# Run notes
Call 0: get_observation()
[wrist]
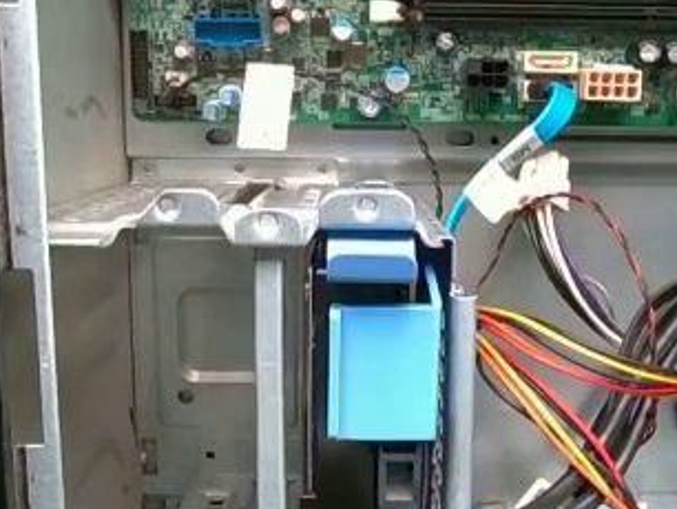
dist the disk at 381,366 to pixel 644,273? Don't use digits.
nineteen centimetres

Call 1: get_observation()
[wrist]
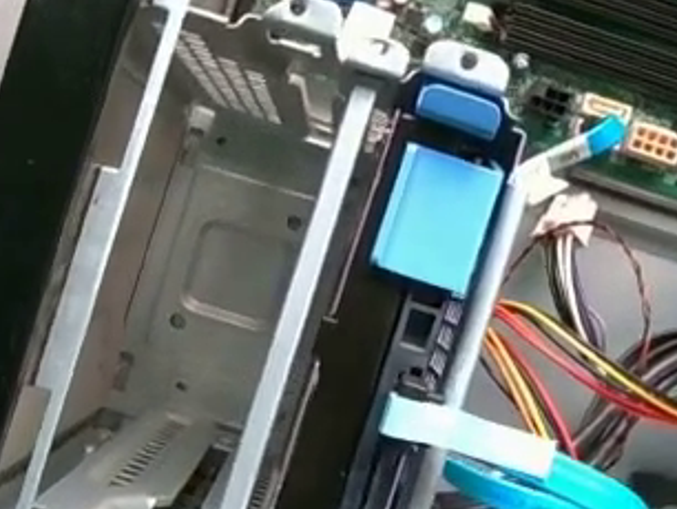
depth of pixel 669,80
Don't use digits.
thirty-one centimetres

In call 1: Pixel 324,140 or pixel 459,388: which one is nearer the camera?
pixel 459,388

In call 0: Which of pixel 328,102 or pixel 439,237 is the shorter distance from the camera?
pixel 439,237

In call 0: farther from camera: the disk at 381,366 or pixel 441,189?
pixel 441,189

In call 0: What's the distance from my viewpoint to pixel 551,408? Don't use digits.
twenty-six centimetres

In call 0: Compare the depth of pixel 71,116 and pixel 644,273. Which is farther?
pixel 644,273

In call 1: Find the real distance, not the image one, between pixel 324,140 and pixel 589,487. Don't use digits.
nineteen centimetres

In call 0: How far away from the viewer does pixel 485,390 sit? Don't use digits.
thirty-three centimetres

